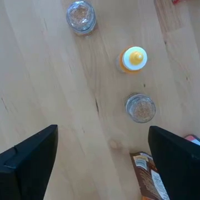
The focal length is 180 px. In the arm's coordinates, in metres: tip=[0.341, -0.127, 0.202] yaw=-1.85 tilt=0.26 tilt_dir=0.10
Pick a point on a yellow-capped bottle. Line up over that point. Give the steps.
Yellow-capped bottle: at (134, 59)
Where the gripper would land: (104, 99)
Offset right in the image ≈ 0.034 m
Offset up in the image ≈ 0.058 m
Image right, in the arm's axes = (cos(yaw), sin(yaw)) = (cos(-1.85), sin(-1.85)) = (-0.276, -0.961)
Image up, in the arm's axes = (-sin(yaw), cos(yaw)) = (0.961, -0.276)
Move = offset right × image right + offset up × image up = 0.034 × (-0.276, -0.961) + 0.058 × (0.961, -0.276) = (0.046, -0.049) m
Target = tip + move = (0.341, -0.127) + (0.046, -0.049) = (0.387, -0.176) m
Distance to move = √(0.046² + (-0.049)²) = 0.067 m
Lined up before moving (within 0.02 m)? 0.067 ≥ 0.02, so no
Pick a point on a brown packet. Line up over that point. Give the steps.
Brown packet: at (150, 177)
Where the gripper would land: (104, 99)
Offset right in the image ≈ 0.069 m
Offset up in the image ≈ -0.108 m
Image right, in the arm's axes = (cos(yaw), sin(yaw)) = (cos(-1.85), sin(-1.85)) = (-0.276, -0.961)
Image up, in the arm's axes = (-sin(yaw), cos(yaw)) = (0.961, -0.276)
Move = offset right × image right + offset up × image up = 0.069 × (-0.276, -0.961) + (-0.108) × (0.961, -0.276) = (-0.123, -0.037) m
Target = tip + move = (0.341, -0.127) + (-0.123, -0.037) = (0.218, -0.164) m
Distance to move = √((-0.123)² + (-0.037)²) = 0.128 m
Lined up before moving (within 0.02 m)? 0.128 ≥ 0.02, so no
